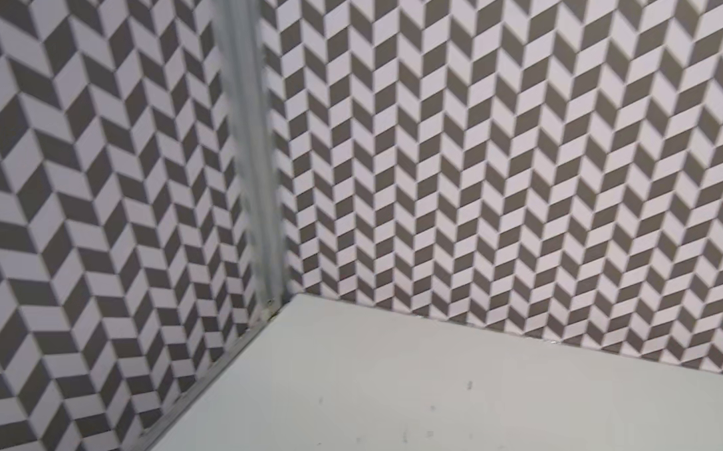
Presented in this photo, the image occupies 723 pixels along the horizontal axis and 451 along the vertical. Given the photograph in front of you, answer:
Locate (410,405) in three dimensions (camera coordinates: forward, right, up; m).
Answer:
(0.407, 0.048, -0.162)

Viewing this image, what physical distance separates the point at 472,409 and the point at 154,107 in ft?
1.281

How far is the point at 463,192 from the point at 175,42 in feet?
1.018

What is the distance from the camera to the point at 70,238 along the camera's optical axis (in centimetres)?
40.3

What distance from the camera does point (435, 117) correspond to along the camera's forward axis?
0.502 m

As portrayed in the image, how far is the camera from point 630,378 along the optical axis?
421 millimetres

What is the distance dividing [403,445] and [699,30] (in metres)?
0.445

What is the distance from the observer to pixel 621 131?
43.4cm

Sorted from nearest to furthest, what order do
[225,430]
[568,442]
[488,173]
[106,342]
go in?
[568,442] → [225,430] → [106,342] → [488,173]

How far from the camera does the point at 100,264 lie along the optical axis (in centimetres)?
42.8

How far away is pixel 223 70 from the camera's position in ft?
1.795

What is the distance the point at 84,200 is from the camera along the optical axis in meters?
0.411

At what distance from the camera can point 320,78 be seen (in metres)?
0.538

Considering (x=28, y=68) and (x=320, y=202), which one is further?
(x=320, y=202)

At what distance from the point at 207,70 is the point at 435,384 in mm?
383

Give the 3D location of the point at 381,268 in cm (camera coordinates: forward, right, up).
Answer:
(58.9, 3.2, -5.6)

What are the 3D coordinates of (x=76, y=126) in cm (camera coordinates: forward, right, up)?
(40.1, -20.6, 6.4)

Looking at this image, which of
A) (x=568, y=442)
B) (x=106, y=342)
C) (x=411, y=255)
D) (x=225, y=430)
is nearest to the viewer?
(x=568, y=442)

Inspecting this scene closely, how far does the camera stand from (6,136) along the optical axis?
359 millimetres

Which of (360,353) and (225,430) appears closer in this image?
(225,430)

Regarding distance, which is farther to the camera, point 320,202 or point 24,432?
point 320,202

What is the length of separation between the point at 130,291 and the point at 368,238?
10.08 inches

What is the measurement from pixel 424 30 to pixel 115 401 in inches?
17.60
